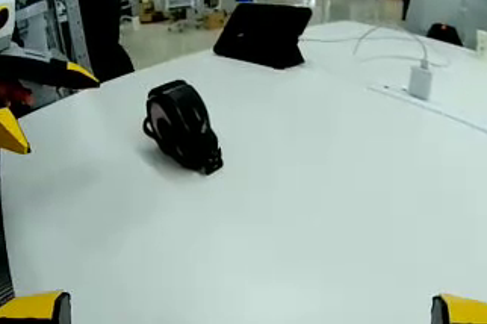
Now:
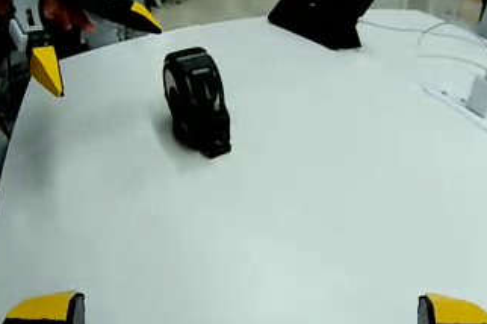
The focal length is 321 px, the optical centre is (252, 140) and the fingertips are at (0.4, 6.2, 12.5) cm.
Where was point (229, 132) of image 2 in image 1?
[218, 150]
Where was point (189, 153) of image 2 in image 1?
[186, 174]
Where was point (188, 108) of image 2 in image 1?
[181, 133]
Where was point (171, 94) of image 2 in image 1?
[159, 125]
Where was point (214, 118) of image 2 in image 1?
[203, 139]
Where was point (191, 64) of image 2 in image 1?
[177, 94]
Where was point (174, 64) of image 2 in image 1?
[161, 97]
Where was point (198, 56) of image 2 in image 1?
[181, 87]
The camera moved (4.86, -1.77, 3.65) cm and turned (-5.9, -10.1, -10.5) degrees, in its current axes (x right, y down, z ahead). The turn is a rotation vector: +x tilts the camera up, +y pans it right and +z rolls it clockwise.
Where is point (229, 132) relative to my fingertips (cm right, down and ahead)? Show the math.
Match in image 1: (218, 150)
Lens distortion: small
Corrected for the turn = (218, 150) rotated by (5.9, 10.1, 10.5) degrees = (276, 116)
Parallax in x = 276 - 229 = 47 px
Pixels from centre = 276 - 252 = 24 px
Depth = (focal length × move right - pixels from centre × move ahead) / parallax = (321 × 4.86 - 24 × 3.65) / 47 = (1560.06 - 87.6) / 47 = 1472.46 / 47 = 31.3 cm
Right of the camera = (x - centre x) × depth / focal length = (229 - 252) × 31.3 / 321 = -2.2 cm
Down from the camera = (y - centre y) × depth / focal length = (132 - 140) × 31.3 / 321 = -0.8 cm
From the fingertips = (right, down, depth) - fingertips = (-2.2, -0.8, 31.3) - (0.4, 6.2, 12.5) = (-2.6, -7.0, 18.8) cm
If I closed now, would that point be between the fingertips? no
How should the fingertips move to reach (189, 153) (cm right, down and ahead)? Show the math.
Match in image 1: (186, 174)
Lens distortion: small
Corrected for the turn = (186, 174) rotated by (5.9, 10.1, 10.5) degrees = (241, 133)
Parallax in x = 241 - 189 = 52 px
Pixels from centre = 241 - 252 = -11 px
Depth = (focal length × move right - pixels from centre × move ahead) / parallax = (321 × 4.86 - (-11) × 3.65) / 52 = (1560.06 - (-40.15)) / 52 = 1600.21 / 52 = 30.8 cm
Right of the camera = (x - centre x) × depth / focal length = (189 - 252) × 30.8 / 321 = -6.0 cm
Down from the camera = (y - centre y) × depth / focal length = (153 - 140) × 30.8 / 321 = 1.2 cm
From the fingertips = (right, down, depth) - fingertips = (-6.0, 1.2, 30.8) - (0.4, 6.2, 12.5) = (-6.4, -5.0, 18.3) cm
If I closed now, would that point be between the fingertips? no
